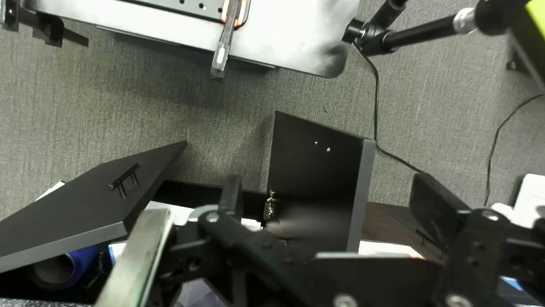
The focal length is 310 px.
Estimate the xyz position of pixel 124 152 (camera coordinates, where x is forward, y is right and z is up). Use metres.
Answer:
(1.170, -0.551, 0.007)

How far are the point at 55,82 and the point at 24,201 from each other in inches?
17.82

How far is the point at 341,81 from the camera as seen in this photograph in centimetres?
125.3

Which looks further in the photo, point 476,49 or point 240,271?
point 476,49

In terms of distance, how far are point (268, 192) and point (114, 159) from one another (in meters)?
0.586

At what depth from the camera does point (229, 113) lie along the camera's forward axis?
1200 mm

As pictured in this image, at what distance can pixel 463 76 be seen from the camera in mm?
1325

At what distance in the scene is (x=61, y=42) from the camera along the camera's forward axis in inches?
19.33

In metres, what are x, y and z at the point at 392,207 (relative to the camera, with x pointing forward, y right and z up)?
(1.257, 0.487, -0.214)

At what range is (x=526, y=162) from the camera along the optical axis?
1.450 metres

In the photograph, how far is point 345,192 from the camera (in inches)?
18.65

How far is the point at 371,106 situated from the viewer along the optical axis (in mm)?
1295

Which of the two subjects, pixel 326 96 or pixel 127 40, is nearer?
pixel 127 40

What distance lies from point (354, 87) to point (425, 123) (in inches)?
14.47

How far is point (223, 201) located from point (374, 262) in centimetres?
6.3

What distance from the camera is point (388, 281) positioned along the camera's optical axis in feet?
0.282

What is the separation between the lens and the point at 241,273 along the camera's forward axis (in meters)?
0.094

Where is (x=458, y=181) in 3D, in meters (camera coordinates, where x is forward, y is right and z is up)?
(1.423, 0.851, -0.126)

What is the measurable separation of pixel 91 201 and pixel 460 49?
142.8 centimetres

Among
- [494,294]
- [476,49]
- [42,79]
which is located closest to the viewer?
[494,294]

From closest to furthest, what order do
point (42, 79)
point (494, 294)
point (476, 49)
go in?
point (494, 294) → point (42, 79) → point (476, 49)

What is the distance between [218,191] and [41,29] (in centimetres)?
76.5

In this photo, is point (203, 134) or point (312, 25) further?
point (203, 134)
